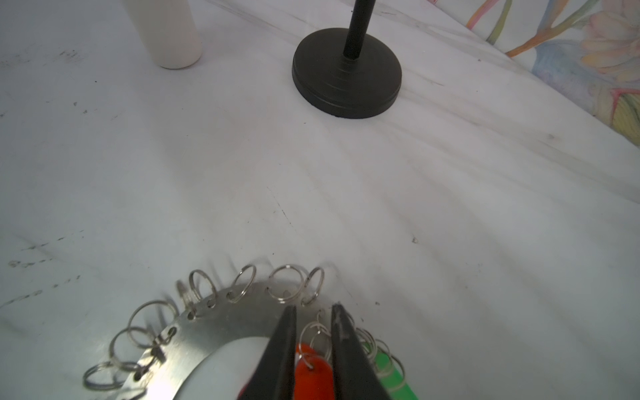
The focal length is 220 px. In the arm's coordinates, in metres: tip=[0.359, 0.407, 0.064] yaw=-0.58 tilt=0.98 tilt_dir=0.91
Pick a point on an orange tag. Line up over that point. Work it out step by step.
Orange tag: at (312, 376)
Going straight down, the gripper lands at: (301, 318)
Gap right in the picture: about 0.003 m
Gap up in the picture: about -0.023 m
Picture right, in the arm's axes = (cos(yaw), sin(yaw)) = (cos(-0.58), sin(-0.58)) = (0.836, -0.548)
Picture up, in the arm's axes = (-sin(yaw), cos(yaw)) = (0.548, 0.836)
Move = gap right * picture right + gap up * picture up = 0.003 * (0.836, -0.548) + (-0.023) * (0.548, 0.836) = (-0.010, -0.021) m
New position = tip + move = (0.359, 0.407) + (-0.010, -0.021) = (0.349, 0.386) m
Length of the move = sqrt((-0.010)^2 + (-0.021)^2) = 0.023 m
Lined up before the move (within 0.02 m)? 0.023 >= 0.02, so no
